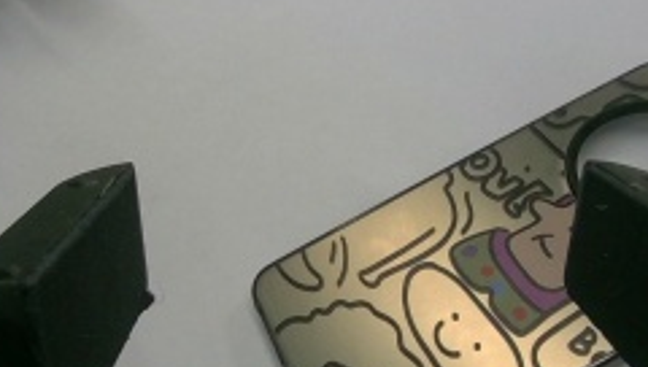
Q1. What's the depth to the surface at column 533, row 176 in centimeters? Just the number.
A1. 18.7

Q2. how much behind the surface at column 511, row 222 is the surface at column 47, row 122
In centimeters, please. Just the number.
A2. 10.7

Q3. Farther one, the surface at column 427, row 357 or the surface at column 606, row 252?
A3. surface at column 427, row 357

